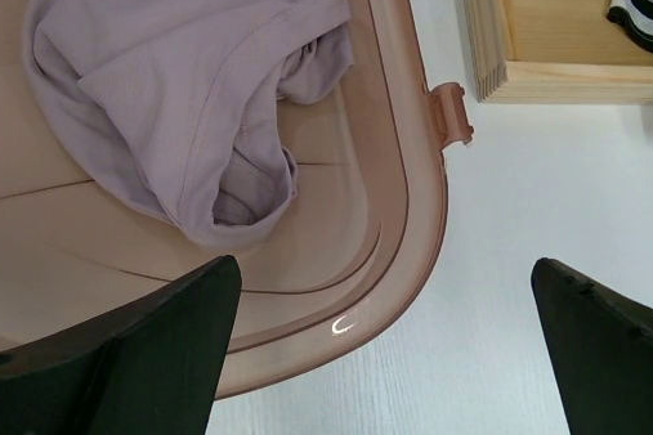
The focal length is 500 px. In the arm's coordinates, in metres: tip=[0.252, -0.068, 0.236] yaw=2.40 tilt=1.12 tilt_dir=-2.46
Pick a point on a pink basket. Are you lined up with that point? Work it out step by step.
Pink basket: pixel (420, 187)
Going straight down, the gripper lands at: (311, 294)
Gap right in the image ~ 0.057 m
Gap up in the image ~ 0.063 m
Image right, in the arm's axes = (cos(yaw), sin(yaw)) = (cos(2.40), sin(2.40)) = (-0.737, 0.675)
Image up, in the arm's axes = (-sin(yaw), cos(yaw)) = (-0.675, -0.737)
Move = gap right * image right + gap up * image up = 0.057 * (-0.737, 0.675) + 0.063 * (-0.675, -0.737) = (-0.085, -0.008) m
New position = tip + move = (0.252, -0.068) + (-0.085, -0.008) = (0.167, -0.076) m
Distance to move = sqrt((-0.085)**2 + (-0.008)**2) = 0.085 m
Lined up (within 0.02 m)? 0.085 >= 0.02, so no
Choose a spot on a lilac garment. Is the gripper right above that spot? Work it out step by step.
Lilac garment: pixel (175, 57)
Going straight down, the gripper lands at: (311, 294)
Gap right in the image ~ -0.091 m
Gap up in the image ~ 0.138 m
Image right, in the arm's axes = (cos(yaw), sin(yaw)) = (cos(2.40), sin(2.40)) = (-0.737, 0.675)
Image up, in the arm's axes = (-sin(yaw), cos(yaw)) = (-0.675, -0.737)
Move = gap right * image right + gap up * image up = -0.091 * (-0.737, 0.675) + 0.138 * (-0.675, -0.737) = (-0.026, -0.163) m
New position = tip + move = (0.252, -0.068) + (-0.026, -0.163) = (0.226, -0.231) m
Distance to move = sqrt((-0.026)**2 + (-0.163)**2) = 0.165 m
Lined up (within 0.02 m)? 0.165 >= 0.02, so no
